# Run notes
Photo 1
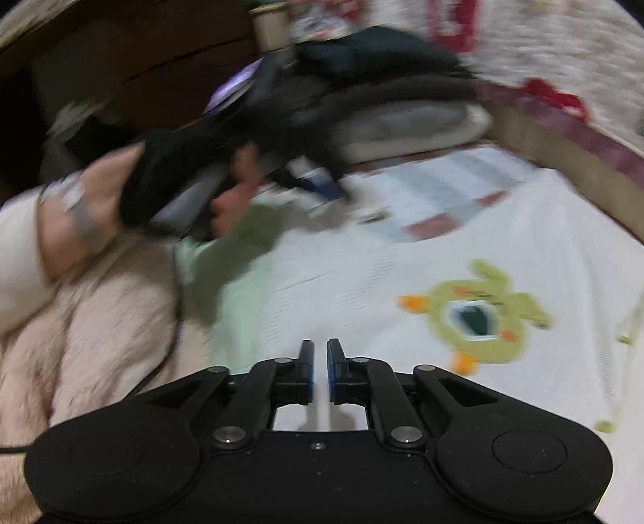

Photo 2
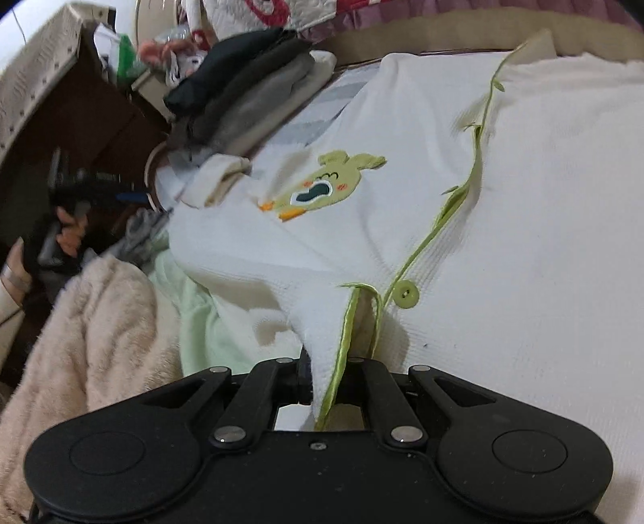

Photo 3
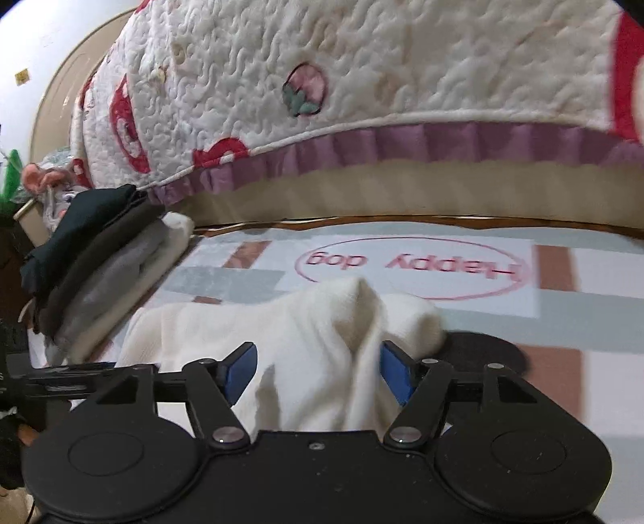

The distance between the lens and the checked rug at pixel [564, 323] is 18.4 cm.
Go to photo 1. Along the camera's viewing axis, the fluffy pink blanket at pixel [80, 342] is 14.6 cm out.
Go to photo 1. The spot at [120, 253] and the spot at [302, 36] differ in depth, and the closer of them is the spot at [120, 253].
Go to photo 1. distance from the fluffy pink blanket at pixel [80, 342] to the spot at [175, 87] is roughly 75.1 cm
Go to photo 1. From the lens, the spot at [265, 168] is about 25.2 cm away.
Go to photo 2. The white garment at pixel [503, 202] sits 19.6 cm from the camera.
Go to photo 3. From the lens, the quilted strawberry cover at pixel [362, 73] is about 26.6 cm away.
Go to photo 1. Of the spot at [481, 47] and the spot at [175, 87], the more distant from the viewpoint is the spot at [175, 87].
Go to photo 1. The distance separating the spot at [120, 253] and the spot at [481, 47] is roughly 71.1 cm.
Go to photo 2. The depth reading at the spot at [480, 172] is 22.1 cm.
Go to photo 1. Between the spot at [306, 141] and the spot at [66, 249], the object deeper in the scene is the spot at [306, 141].
